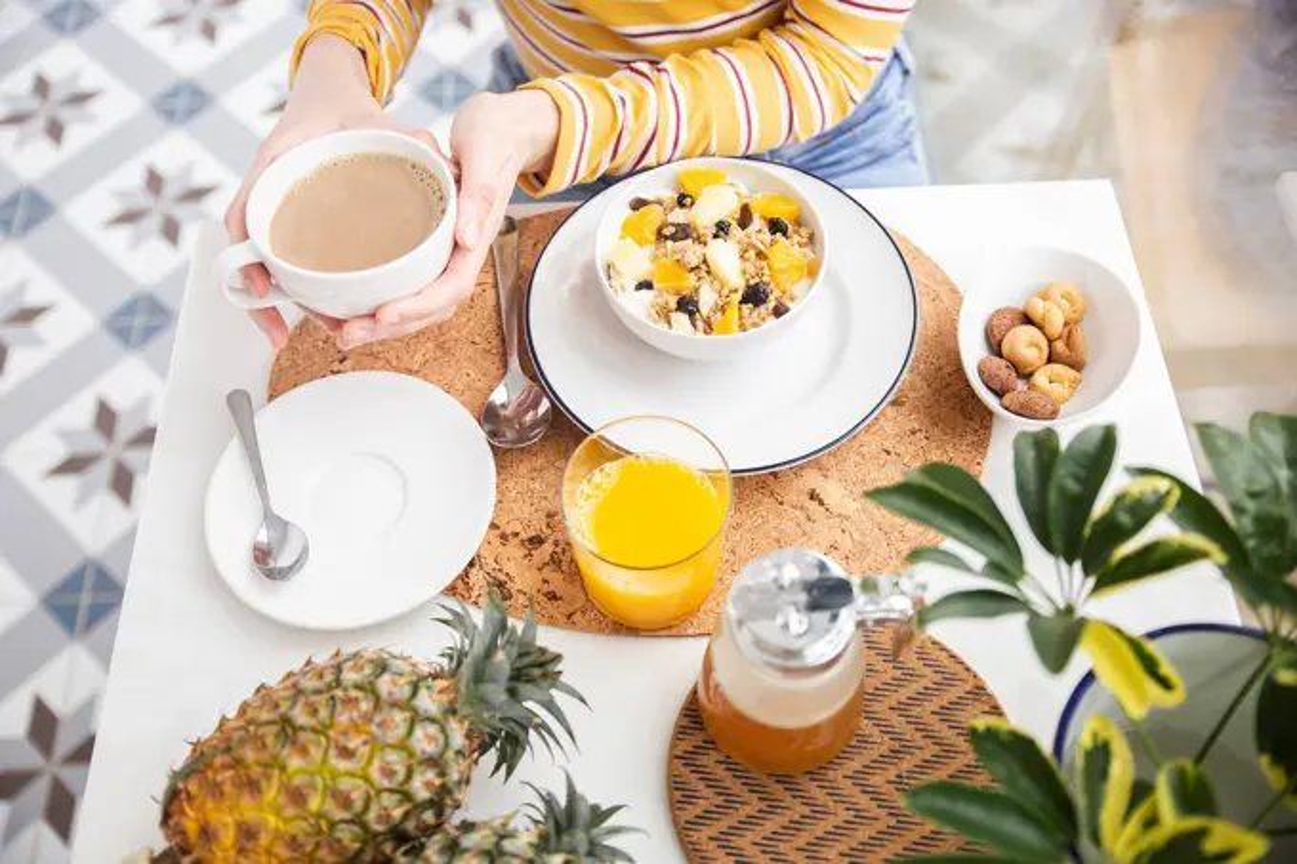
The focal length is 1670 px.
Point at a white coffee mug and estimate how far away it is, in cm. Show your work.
Location: (348, 283)
Endpoints: (220, 279), (454, 189)
Size in the image = sqrt((454 - 220)**2 + (279 - 189)**2) = 251 px
True size ~ 14.6 cm
Depth = focal length * true size / size in the image = 1670 * 14.6 / 251 = 97.1 cm
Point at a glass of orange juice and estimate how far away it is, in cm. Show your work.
Location: (647, 519)
Endpoints: (645, 416), (651, 628)
Size in the image = sqrt((651 - 645)**2 + (628 - 416)**2) = 212 px
True size ~ 12.5 cm
Depth = focal length * true size / size in the image = 1670 * 12.5 / 212 = 98.5 cm
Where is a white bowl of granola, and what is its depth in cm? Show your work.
Location: (710, 256)
Endpoints: (596, 256), (824, 256)
Size in the image = 824 - 596 = 228 px
True size ~ 14.6 cm
Depth = focal length * true size / size in the image = 1670 * 14.6 / 228 = 106.9 cm
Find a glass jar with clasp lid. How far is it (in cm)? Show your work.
Location: (794, 658)
Endpoints: (735, 758), (845, 575)
Size in the image = sqrt((845 - 735)**2 + (758 - 575)**2) = 214 px
True size ~ 10.9 cm
Depth = focal length * true size / size in the image = 1670 * 10.9 / 214 = 85.1 cm
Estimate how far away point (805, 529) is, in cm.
102.9
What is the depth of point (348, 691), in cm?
86.7
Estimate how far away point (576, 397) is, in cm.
105.8
